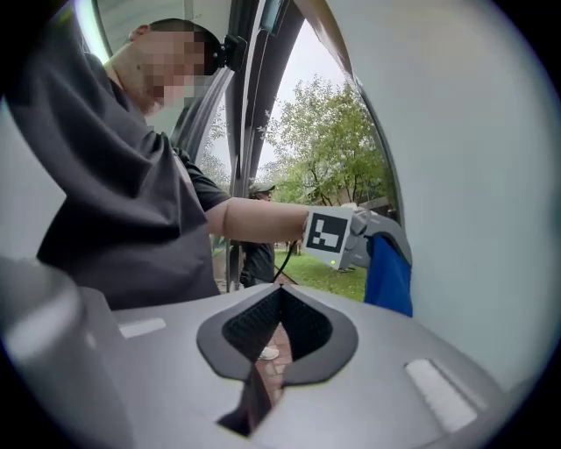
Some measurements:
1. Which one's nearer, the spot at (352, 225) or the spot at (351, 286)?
The spot at (352, 225)
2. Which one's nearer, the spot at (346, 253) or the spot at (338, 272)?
The spot at (346, 253)
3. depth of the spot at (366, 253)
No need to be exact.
19 cm
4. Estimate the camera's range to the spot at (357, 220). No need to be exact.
17 cm
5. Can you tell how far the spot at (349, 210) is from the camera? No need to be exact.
17 cm
